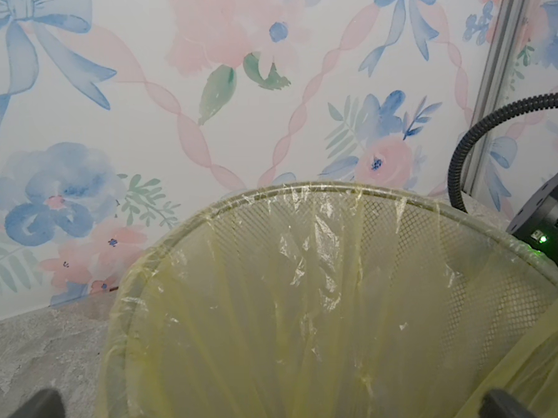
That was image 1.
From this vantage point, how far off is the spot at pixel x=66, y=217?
57.3 centimeters

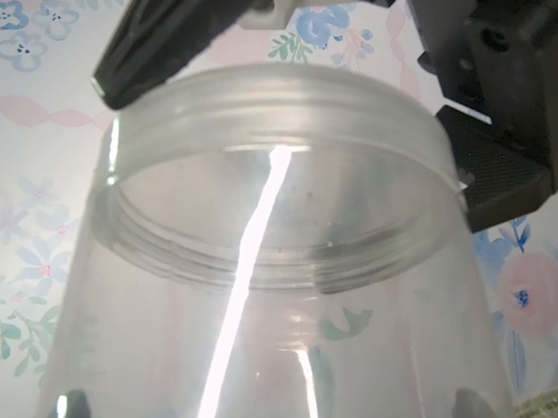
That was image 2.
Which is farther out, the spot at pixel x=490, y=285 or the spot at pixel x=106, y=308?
the spot at pixel x=490, y=285

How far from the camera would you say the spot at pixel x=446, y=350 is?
7.1 centimeters

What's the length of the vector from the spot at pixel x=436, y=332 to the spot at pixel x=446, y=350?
0.3 centimeters

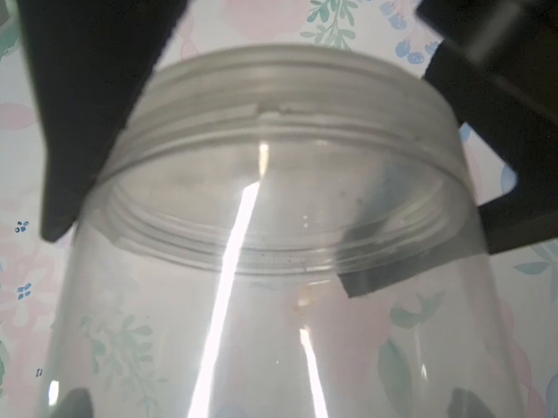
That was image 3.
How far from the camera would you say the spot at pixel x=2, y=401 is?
50.3 centimeters

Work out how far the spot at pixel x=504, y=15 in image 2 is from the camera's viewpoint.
9.8 centimeters

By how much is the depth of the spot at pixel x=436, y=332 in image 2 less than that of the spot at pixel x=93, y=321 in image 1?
50.6 centimeters

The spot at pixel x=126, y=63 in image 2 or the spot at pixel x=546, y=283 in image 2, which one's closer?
the spot at pixel x=126, y=63 in image 2

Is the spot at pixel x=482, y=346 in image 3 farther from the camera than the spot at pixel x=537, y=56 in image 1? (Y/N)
N

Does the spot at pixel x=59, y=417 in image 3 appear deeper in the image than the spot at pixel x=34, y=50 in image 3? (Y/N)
Y

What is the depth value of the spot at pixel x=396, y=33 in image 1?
68.7 centimeters

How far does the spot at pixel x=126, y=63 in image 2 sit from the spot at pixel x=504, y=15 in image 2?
8.8 centimeters

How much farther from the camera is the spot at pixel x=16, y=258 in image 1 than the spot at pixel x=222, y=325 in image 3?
49.8 centimeters

